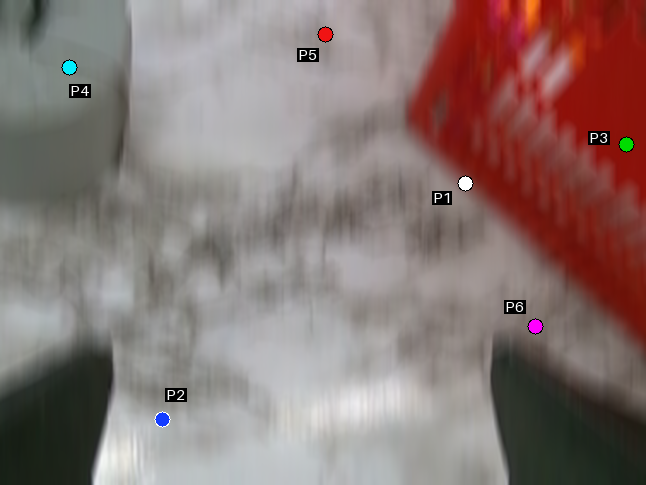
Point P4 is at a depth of 30.2 centimetres.
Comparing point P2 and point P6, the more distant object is point P6.
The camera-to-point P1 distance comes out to 47.8 centimetres.
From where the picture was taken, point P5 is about 49.4 centimetres away.
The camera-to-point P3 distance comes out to 34.7 centimetres.
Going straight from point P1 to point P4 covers 28.0 centimetres.
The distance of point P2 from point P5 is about 29.4 centimetres.
